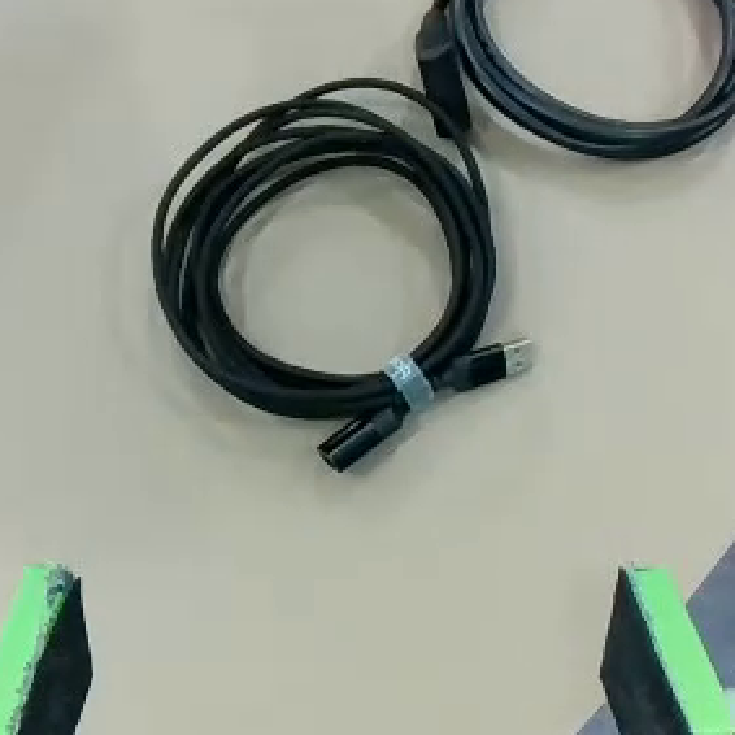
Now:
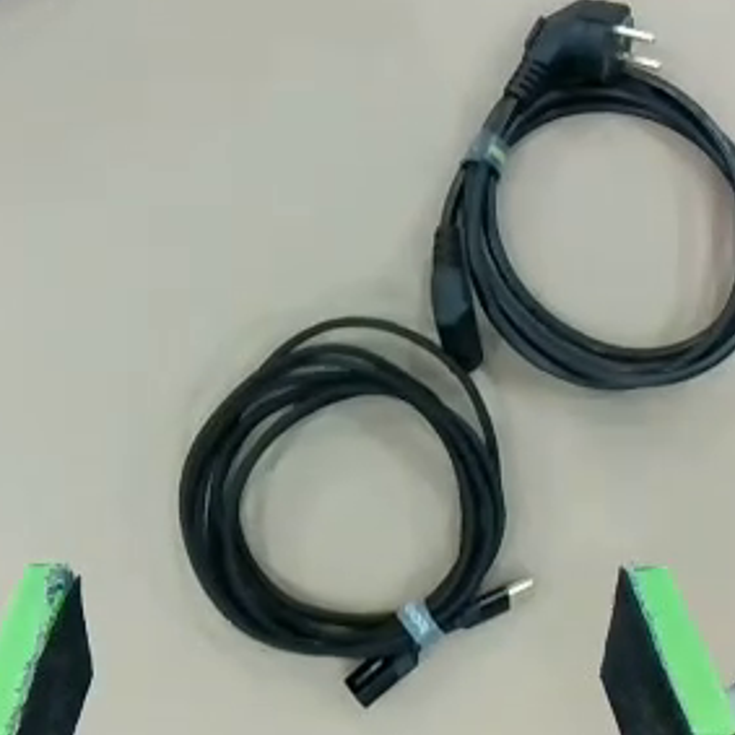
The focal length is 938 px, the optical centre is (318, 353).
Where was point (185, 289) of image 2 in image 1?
[186, 82]
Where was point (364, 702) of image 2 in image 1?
[342, 465]
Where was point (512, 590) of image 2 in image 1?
[507, 353]
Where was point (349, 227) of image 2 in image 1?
[344, 29]
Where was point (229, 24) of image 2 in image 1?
out of view
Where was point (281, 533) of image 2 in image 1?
[260, 298]
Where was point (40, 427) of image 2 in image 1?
[31, 204]
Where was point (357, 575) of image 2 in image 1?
[338, 341]
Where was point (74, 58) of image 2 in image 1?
out of view
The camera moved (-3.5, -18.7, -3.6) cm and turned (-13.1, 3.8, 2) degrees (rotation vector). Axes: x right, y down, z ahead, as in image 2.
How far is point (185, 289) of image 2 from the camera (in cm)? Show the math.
Match in image 1: (186, 82)
Lens distortion: too large to triangulate
Depth ≈ 41.2 cm
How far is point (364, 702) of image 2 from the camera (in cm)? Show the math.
Match in image 1: (342, 465)
Lens distortion: too large to triangulate
Depth ≈ 38.2 cm
